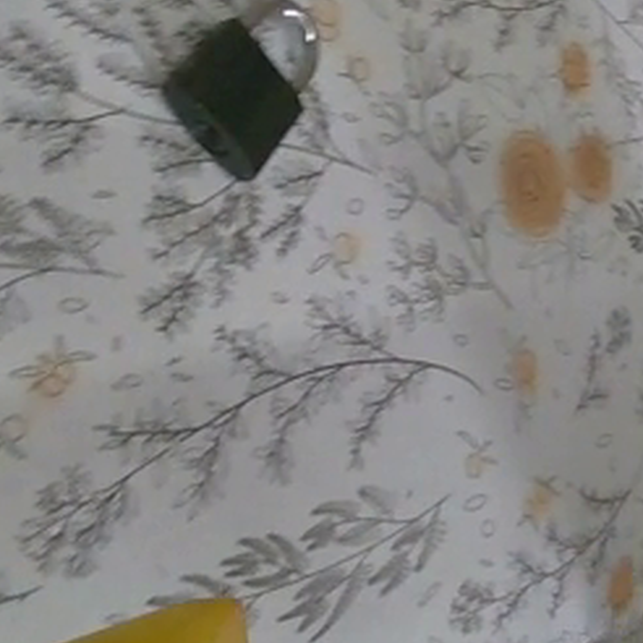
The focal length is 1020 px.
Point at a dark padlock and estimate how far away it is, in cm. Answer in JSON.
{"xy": [233, 92], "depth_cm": 25.6}
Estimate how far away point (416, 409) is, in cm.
31.8
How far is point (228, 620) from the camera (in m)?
0.082
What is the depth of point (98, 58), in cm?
24.2
